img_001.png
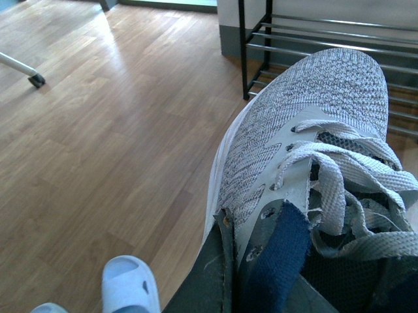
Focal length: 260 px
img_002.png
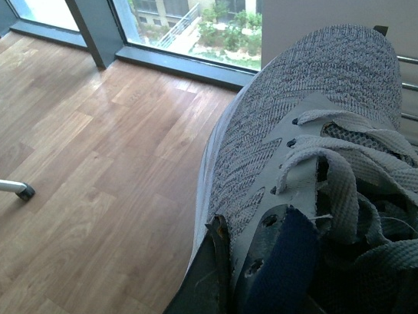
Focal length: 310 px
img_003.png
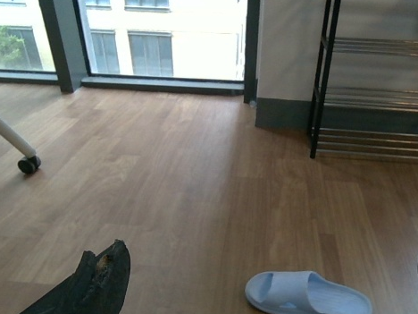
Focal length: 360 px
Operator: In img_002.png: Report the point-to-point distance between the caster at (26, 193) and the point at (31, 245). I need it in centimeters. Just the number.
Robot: 19
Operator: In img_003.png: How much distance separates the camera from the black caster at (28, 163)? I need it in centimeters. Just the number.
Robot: 111
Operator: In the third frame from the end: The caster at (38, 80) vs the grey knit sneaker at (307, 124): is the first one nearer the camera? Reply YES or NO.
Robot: NO
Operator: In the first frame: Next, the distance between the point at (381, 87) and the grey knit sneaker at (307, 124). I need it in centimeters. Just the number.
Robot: 8
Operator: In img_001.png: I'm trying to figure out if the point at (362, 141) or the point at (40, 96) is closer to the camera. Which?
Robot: point at (362, 141)
